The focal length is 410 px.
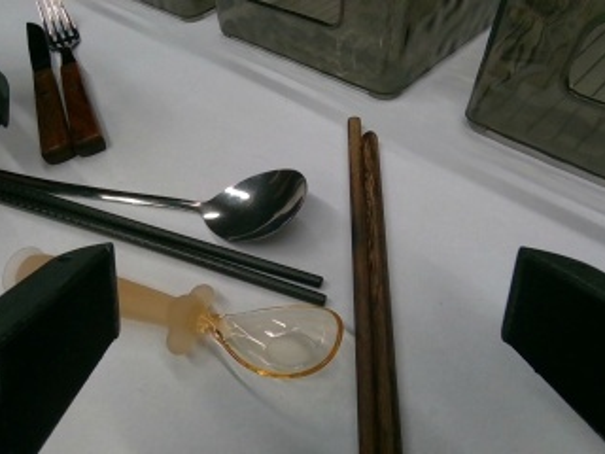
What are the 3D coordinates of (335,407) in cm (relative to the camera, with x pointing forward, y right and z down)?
(12.8, 1.0, 5.6)

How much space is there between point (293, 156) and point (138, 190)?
7.7 centimetres

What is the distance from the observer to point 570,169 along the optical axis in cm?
18.6

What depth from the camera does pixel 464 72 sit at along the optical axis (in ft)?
0.786

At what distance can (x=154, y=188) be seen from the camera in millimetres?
194

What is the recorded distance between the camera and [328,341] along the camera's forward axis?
0.460ft

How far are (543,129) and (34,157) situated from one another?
0.253m

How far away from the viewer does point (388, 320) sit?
14.3cm

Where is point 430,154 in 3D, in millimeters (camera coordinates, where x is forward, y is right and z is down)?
(198, 59, -34)

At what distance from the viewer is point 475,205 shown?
6.98 inches

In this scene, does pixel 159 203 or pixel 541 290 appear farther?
pixel 159 203

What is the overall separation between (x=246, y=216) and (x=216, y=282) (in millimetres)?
28

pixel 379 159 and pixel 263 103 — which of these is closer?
pixel 379 159

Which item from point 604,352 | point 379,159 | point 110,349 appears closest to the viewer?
point 604,352

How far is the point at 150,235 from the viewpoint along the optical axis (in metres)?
0.172

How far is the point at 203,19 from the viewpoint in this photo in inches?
12.23

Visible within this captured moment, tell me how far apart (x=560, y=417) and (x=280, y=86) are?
0.201 metres

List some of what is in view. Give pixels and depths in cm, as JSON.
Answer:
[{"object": "amber plastic spoon", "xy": [275, 341], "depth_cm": 14.1}]
